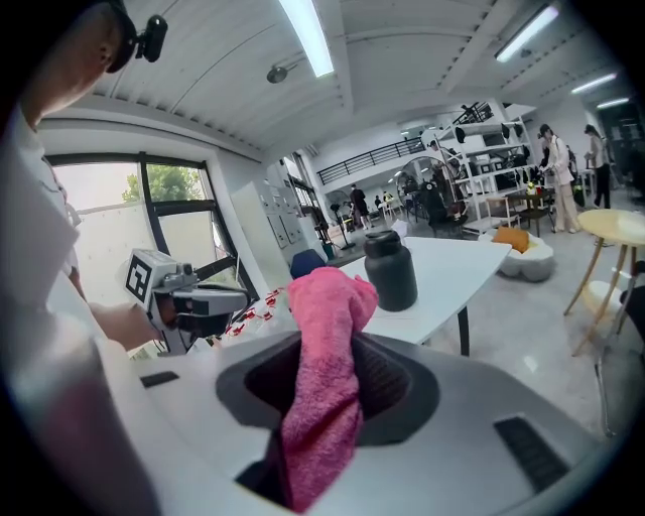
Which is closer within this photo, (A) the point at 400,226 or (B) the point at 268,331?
(A) the point at 400,226

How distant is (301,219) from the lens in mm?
2681

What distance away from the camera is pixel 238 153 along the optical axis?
2.05 metres

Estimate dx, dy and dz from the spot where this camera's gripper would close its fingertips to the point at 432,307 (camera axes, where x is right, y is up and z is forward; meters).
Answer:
(0.288, -0.086, 0.243)

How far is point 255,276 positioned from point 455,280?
2154mm

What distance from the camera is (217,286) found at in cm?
20.7

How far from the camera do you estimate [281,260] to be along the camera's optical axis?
1847mm

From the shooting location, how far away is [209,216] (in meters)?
1.78

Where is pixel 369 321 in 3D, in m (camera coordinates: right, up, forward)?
(0.118, -0.188, 0.407)

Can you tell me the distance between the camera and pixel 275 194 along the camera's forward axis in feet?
6.77

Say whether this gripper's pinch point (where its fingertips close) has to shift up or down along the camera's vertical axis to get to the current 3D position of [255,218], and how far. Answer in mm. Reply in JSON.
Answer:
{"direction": "up", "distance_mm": 524}

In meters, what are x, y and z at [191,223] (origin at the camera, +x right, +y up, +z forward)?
(-1.698, 0.412, 1.503)

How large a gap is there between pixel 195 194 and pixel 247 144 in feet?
4.44

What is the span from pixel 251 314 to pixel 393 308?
4.769 ft

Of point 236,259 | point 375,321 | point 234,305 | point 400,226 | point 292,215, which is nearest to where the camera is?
point 234,305

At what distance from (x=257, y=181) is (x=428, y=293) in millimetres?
2068

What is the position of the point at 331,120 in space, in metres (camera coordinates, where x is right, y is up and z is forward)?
(0.052, 2.404, 2.162)

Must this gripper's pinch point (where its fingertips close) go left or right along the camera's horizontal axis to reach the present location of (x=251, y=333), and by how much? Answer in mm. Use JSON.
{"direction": "left", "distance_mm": 682}

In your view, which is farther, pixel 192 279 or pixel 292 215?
pixel 292 215

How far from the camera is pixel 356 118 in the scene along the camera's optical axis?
2.09m

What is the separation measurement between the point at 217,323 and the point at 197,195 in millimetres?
2360

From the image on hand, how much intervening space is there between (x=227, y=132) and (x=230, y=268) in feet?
6.78

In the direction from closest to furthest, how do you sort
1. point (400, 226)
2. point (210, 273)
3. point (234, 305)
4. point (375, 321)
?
point (234, 305) < point (375, 321) < point (400, 226) < point (210, 273)

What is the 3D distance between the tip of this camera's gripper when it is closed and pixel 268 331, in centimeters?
136.4

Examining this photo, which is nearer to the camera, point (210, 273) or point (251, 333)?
point (251, 333)

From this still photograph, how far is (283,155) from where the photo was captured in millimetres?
2603

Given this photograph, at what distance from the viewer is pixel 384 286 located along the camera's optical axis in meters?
0.39
